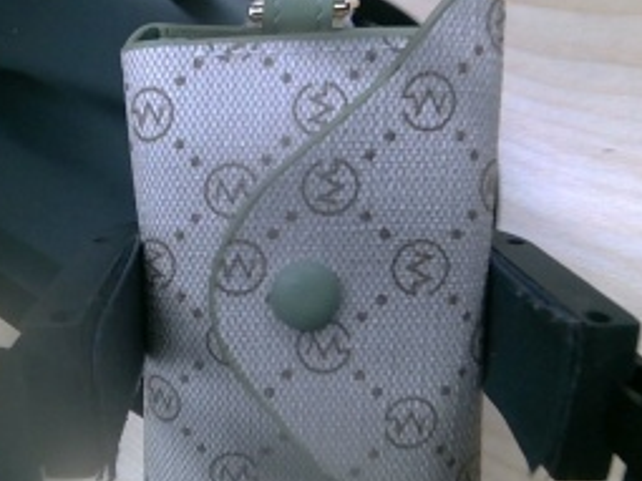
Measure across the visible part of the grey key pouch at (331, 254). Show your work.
Physical span ≈ 5.2 cm
Edge pixels: (147, 254), (487, 254)
Apparent span = 487 − 147 = 340 px
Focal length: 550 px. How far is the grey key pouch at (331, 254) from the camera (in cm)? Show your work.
Depth = focal length × physical span / apparent span = 550 × 5.2 / 340 = 8.4 cm
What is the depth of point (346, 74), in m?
0.077
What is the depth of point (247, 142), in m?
0.080
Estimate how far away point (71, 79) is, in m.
0.232
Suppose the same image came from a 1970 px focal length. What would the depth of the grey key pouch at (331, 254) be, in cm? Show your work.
Depth = focal length × physical span / apparent span = 1970 × 5.2 / 340 = 30.1 cm
